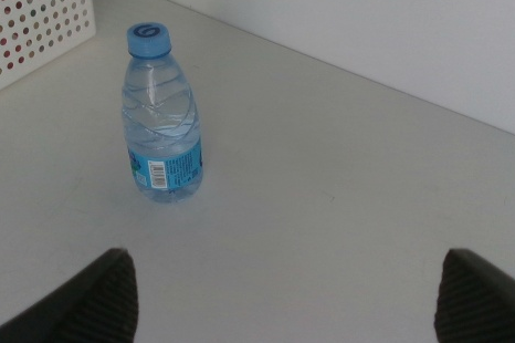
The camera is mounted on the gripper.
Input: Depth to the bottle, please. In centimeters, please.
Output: 40.5 cm.
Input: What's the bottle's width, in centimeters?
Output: 6.1 cm.
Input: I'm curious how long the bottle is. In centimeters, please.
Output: 16.3 cm.
